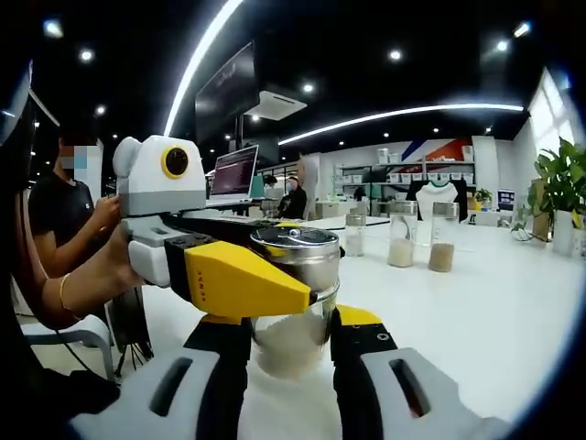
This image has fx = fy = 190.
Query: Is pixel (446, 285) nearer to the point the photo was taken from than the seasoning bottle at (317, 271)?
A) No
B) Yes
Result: A) No
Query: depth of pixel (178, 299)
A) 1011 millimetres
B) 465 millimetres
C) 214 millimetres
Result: C) 214 millimetres
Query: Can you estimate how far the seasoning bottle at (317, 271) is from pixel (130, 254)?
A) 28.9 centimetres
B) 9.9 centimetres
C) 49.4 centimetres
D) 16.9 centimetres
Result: B) 9.9 centimetres
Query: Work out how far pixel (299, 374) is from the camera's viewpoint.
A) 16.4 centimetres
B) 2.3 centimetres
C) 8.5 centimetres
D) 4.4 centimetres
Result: C) 8.5 centimetres
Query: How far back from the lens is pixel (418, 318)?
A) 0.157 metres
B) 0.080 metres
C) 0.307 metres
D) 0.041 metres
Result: A) 0.157 metres
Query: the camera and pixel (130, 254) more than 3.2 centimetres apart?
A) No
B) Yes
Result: B) Yes
